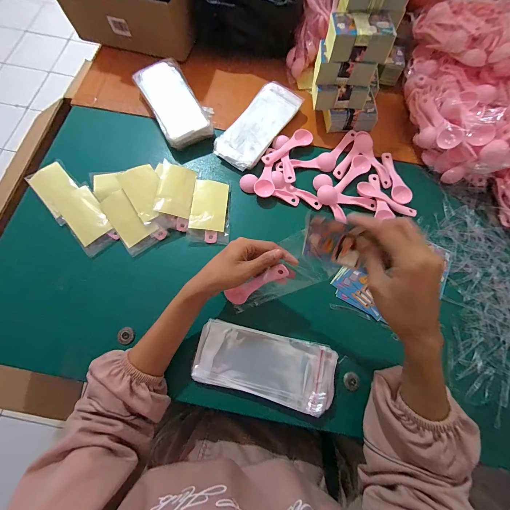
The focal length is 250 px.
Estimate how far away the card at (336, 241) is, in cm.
28.9
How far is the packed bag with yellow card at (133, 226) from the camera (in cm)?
42.4
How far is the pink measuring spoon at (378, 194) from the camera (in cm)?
46.5
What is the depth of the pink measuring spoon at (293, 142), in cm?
48.2
